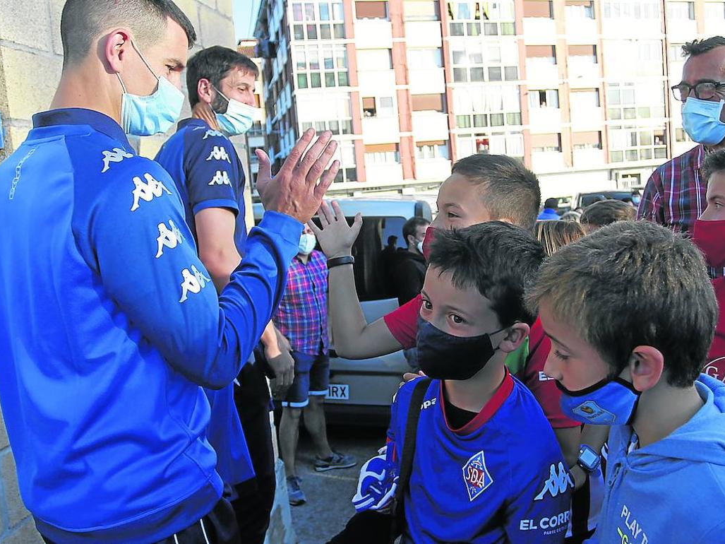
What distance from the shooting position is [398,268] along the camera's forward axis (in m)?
5.28

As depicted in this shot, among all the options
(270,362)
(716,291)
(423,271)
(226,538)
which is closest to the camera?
(226,538)

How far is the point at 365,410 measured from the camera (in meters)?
5.26

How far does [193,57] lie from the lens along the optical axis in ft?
9.20

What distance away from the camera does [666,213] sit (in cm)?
326

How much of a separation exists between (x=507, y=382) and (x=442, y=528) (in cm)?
45

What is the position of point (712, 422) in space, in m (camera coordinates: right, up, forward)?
(0.76, -0.33, 1.38)

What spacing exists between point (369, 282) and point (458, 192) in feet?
9.83

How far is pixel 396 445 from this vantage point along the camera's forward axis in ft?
6.42

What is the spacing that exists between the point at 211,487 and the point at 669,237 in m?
1.25

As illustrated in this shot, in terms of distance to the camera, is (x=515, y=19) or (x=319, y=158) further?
(x=515, y=19)

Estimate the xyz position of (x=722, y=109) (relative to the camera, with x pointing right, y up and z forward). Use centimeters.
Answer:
(174, 79, 307)

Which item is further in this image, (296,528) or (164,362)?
(296,528)

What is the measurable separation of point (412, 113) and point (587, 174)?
41.8 feet

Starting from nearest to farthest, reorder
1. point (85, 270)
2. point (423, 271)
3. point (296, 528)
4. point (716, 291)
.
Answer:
point (85, 270) < point (716, 291) < point (296, 528) < point (423, 271)

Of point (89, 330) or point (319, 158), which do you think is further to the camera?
point (319, 158)

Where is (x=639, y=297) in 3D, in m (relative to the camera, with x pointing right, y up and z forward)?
(0.62, -0.06, 1.42)

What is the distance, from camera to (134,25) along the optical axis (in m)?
1.62

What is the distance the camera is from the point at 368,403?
5.24 metres

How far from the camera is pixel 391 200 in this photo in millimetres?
5905

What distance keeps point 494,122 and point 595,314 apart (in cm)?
4247

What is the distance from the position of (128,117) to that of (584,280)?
4.05ft

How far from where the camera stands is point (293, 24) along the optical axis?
40.9 metres
